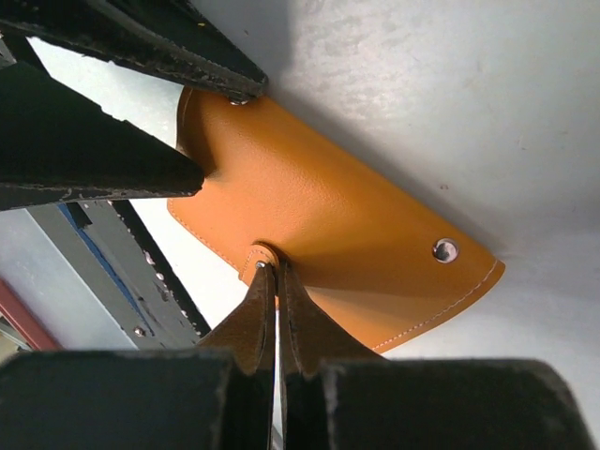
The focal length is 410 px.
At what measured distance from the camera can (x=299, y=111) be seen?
0.12m

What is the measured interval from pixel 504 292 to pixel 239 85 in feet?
0.32

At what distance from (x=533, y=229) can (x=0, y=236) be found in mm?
453

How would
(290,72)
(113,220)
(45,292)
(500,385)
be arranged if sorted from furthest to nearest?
(45,292), (113,220), (290,72), (500,385)

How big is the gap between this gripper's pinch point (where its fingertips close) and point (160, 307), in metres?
0.16

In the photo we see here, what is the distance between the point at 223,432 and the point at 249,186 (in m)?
0.11

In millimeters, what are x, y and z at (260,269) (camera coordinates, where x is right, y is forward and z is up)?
(-14, 136, -15)

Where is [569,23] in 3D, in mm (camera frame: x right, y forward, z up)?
(51, 78, 38)

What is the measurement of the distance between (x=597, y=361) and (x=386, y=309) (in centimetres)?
6.3

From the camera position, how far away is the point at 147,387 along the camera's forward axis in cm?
3.1

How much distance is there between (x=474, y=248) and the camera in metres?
0.11

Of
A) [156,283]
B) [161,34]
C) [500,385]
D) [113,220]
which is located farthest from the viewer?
[156,283]

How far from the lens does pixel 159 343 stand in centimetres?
32.0

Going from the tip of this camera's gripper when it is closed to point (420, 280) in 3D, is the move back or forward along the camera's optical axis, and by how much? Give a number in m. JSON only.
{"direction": "back", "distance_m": 0.029}

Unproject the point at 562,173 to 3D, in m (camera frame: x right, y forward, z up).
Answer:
(0.060, 0.095, 0.012)

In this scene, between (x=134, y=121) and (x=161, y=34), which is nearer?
(x=161, y=34)

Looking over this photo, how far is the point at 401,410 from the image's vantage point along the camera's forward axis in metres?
0.03

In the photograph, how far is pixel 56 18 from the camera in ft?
0.24

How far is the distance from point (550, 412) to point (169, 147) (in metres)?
0.13

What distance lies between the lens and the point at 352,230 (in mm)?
123

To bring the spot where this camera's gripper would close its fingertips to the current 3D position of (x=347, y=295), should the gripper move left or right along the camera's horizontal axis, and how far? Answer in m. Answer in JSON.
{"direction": "right", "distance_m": 0.024}

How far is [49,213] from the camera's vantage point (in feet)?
0.88

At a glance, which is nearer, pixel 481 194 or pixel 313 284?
pixel 481 194

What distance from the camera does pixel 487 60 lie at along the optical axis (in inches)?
3.46

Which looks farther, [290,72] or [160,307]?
[160,307]

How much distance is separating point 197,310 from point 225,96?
174 mm

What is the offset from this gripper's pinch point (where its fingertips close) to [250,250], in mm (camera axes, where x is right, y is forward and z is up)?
(-11, 3, 7)
